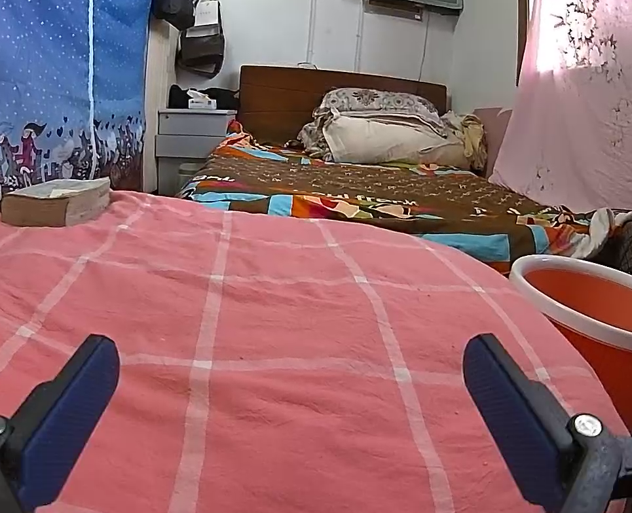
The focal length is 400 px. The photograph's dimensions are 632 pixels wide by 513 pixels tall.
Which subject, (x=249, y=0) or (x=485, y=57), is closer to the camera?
(x=485, y=57)

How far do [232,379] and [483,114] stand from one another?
244.2 centimetres

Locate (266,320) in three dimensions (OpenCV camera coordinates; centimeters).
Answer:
(-2.9, 3.8, 23.5)

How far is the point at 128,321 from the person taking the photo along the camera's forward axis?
8.47 inches

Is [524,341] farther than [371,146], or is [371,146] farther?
[371,146]

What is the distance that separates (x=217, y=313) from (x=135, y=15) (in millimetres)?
1706

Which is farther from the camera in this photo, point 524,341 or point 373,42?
point 373,42

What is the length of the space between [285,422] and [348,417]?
2.8 centimetres

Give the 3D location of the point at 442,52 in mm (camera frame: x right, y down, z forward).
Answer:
(933, -1436, 2522)

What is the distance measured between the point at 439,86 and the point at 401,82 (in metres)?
0.293

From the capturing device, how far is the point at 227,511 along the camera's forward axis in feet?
0.375

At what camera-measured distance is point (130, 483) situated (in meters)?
0.116

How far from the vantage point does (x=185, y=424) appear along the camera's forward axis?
5.93 inches

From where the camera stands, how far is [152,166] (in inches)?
81.65

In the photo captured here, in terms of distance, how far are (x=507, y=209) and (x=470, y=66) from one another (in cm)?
156.5

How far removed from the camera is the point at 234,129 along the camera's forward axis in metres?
2.239

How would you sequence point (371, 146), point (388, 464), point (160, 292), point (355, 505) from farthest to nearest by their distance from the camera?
point (371, 146)
point (160, 292)
point (388, 464)
point (355, 505)

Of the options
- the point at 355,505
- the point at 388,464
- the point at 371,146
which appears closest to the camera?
the point at 355,505

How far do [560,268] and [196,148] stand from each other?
2.028m

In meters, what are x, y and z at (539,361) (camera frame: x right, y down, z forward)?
(0.152, 0.073, 0.237)

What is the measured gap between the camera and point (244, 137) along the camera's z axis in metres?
2.200

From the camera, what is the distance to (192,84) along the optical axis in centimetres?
241.9

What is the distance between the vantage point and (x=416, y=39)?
2.486 meters
